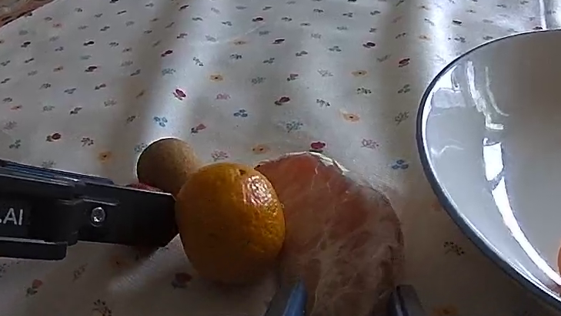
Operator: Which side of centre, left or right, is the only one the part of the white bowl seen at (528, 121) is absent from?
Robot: left
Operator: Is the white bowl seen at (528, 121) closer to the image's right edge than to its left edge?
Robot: yes
